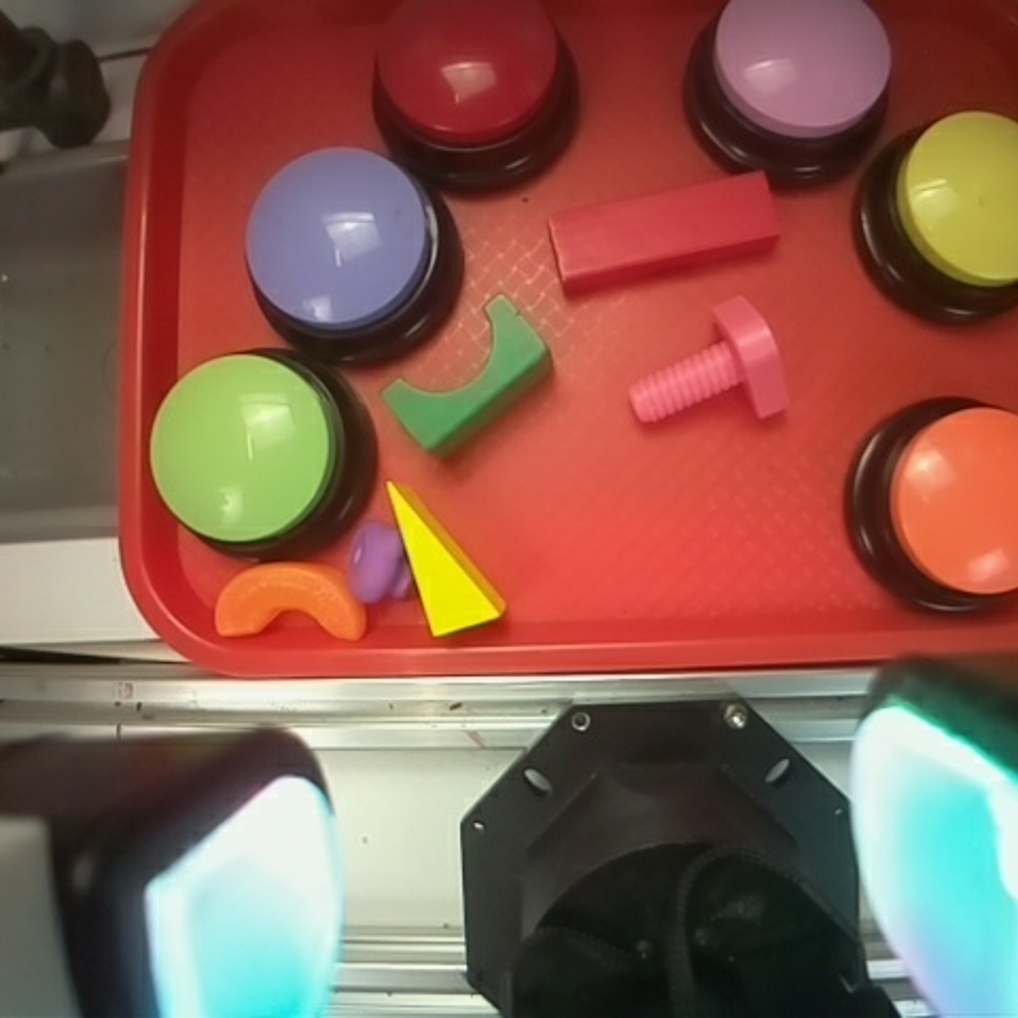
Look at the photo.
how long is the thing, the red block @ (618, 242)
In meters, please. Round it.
~0.09 meters.
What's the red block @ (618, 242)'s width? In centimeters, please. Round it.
~3 centimeters.
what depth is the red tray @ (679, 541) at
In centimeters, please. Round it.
~29 centimeters.
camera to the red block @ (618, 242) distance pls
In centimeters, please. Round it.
~28 centimeters.
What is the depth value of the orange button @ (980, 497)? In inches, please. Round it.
~10 inches.
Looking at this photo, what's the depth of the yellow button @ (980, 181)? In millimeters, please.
~257 millimeters.
